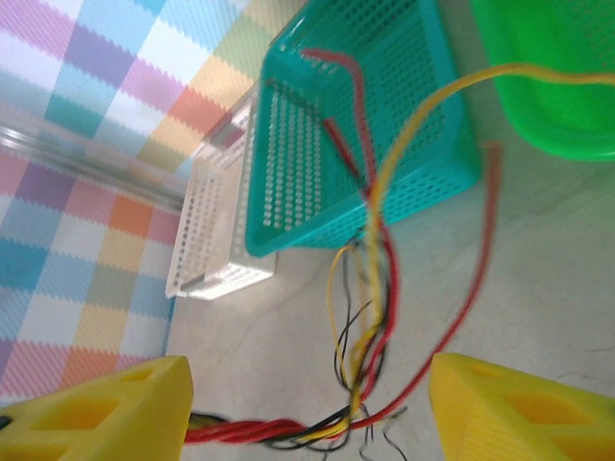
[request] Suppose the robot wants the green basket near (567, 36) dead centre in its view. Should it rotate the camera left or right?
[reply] right
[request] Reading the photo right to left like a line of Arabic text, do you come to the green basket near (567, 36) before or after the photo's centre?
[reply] before
